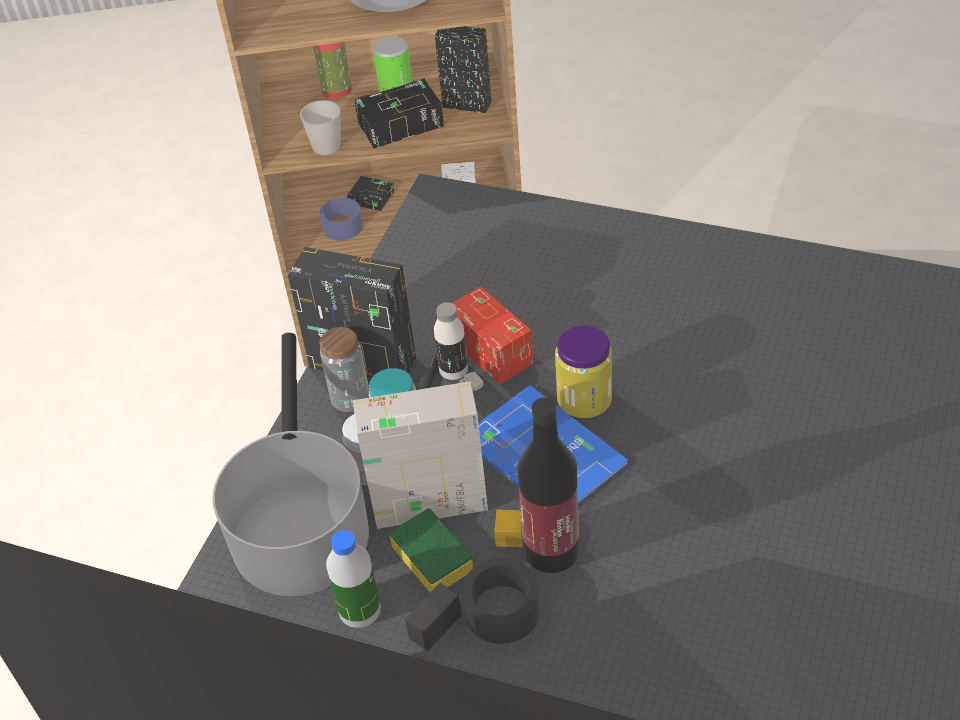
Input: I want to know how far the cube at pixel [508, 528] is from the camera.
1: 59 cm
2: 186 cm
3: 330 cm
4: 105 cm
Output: 2: 186 cm
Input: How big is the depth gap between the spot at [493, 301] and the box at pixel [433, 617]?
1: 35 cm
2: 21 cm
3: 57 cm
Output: 1: 35 cm
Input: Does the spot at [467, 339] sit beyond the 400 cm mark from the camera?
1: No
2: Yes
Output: 1: No
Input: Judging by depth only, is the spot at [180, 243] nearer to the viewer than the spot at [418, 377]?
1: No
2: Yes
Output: 1: No
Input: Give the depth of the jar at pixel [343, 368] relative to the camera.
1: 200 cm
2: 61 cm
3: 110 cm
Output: 1: 200 cm
